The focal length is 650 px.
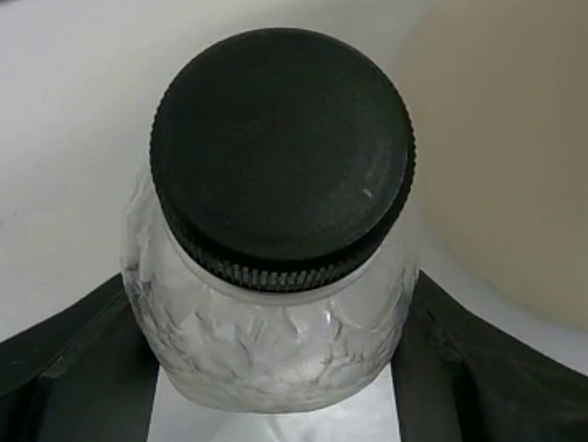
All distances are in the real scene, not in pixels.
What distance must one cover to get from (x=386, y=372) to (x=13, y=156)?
174mm

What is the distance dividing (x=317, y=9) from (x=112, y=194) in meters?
0.135

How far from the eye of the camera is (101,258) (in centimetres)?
25.5

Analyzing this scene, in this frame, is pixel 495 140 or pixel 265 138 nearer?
pixel 265 138

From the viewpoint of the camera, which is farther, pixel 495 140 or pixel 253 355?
pixel 495 140

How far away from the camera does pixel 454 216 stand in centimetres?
25.5

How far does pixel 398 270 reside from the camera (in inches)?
4.54

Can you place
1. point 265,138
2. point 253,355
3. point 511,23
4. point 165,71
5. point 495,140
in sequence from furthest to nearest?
point 165,71 > point 495,140 > point 511,23 > point 253,355 > point 265,138

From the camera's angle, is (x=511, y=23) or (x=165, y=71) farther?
(x=165, y=71)

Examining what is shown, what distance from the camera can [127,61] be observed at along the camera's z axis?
0.936 ft

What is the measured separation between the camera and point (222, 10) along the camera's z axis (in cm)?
30.2

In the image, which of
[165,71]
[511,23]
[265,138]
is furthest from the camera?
[165,71]

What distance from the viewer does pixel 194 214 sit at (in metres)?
0.080

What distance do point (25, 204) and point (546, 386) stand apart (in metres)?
0.229

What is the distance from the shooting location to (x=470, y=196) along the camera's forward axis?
24.0 centimetres

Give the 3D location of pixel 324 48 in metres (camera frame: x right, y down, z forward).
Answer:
(0.004, -0.024, 0.089)

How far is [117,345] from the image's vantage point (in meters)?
0.111

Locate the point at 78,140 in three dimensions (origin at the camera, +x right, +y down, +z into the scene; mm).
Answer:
(-91, -34, 269)

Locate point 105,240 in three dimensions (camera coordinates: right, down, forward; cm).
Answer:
(-7.5, 0.8, 25.8)

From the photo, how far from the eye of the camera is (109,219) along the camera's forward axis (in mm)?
261

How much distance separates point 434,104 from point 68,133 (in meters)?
0.151

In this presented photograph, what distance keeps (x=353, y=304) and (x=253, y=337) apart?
0.017 metres

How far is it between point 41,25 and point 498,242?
0.710 feet
